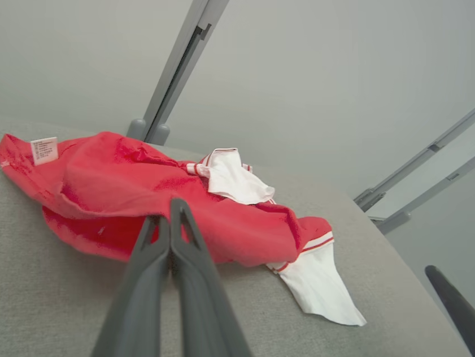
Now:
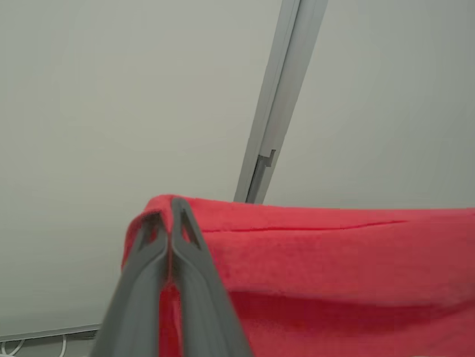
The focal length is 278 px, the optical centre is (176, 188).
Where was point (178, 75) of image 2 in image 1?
out of view
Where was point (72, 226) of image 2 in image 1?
[10, 25]
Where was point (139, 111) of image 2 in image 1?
out of view
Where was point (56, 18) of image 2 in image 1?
out of view
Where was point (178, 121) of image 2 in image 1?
out of view
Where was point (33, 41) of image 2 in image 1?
out of view
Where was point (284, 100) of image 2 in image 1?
out of view
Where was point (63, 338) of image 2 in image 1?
out of view
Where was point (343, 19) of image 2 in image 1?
out of view
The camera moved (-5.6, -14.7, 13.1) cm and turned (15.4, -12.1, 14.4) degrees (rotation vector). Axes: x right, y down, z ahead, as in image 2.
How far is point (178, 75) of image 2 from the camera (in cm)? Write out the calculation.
In image 1: out of view, so can't triangulate
Estimated depth ≈ 40.1 cm
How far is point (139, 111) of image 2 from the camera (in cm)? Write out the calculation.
In image 1: out of view, so can't triangulate
Estimated depth ≈ 41.4 cm
